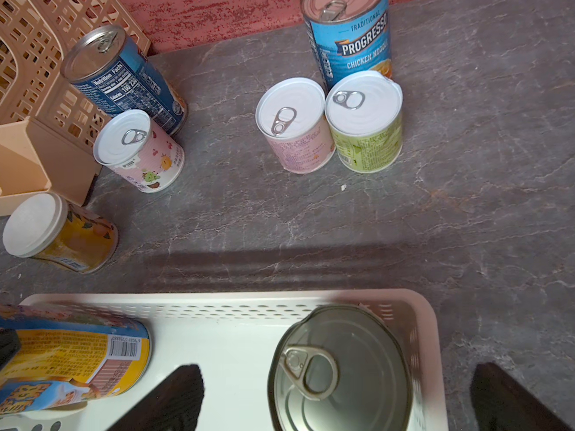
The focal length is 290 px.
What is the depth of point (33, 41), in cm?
42.3
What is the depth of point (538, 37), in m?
0.343
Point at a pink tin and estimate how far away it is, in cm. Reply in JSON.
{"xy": [135, 149], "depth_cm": 33.2}
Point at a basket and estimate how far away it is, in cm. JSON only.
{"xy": [222, 332], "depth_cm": 28.3}
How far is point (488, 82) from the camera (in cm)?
33.4
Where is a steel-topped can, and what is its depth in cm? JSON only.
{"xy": [106, 67], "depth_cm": 32.3}
